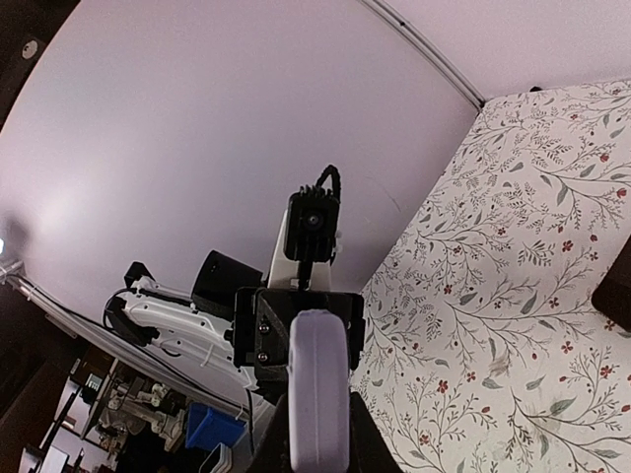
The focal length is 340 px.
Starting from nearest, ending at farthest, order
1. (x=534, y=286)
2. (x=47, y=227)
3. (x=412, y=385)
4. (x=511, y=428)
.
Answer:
(x=511, y=428)
(x=534, y=286)
(x=412, y=385)
(x=47, y=227)

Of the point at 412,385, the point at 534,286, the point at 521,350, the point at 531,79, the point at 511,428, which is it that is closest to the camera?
the point at 511,428

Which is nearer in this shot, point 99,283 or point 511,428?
point 511,428

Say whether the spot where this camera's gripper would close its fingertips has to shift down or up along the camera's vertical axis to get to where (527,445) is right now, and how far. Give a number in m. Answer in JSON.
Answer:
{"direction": "down", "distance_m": 0.166}

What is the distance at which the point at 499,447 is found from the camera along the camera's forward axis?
279 millimetres

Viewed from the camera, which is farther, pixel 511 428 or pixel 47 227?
pixel 47 227

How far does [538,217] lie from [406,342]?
0.285 m

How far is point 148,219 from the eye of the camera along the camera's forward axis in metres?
0.661

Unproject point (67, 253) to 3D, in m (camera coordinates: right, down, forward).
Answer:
(-0.574, 0.042, 0.627)

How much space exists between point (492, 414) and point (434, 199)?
1.554 ft

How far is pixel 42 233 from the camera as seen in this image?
602 mm

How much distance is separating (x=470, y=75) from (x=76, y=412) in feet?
15.096

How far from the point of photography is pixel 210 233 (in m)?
0.700

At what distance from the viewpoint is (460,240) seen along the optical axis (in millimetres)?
543

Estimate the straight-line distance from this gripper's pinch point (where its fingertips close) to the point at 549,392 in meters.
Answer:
0.323

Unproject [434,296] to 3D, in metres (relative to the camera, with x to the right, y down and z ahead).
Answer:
(0.193, 0.100, 0.526)

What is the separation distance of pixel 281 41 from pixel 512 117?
1.696ft

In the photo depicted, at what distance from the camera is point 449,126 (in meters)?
0.777

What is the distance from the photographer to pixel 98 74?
1.856 ft

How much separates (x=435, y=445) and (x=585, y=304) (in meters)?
0.248

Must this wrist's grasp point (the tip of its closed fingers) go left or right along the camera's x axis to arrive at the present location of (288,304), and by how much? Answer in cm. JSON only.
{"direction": "left", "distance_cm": 2.1}

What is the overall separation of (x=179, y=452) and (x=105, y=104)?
1303mm

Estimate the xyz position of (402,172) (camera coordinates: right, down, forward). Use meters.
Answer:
(0.204, -0.148, 0.773)

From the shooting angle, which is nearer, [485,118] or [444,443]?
[444,443]

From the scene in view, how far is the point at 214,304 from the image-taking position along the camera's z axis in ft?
1.011

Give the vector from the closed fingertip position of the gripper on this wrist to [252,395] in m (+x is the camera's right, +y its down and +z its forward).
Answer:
(-0.169, 0.366, 0.708)

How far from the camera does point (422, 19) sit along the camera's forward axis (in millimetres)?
627
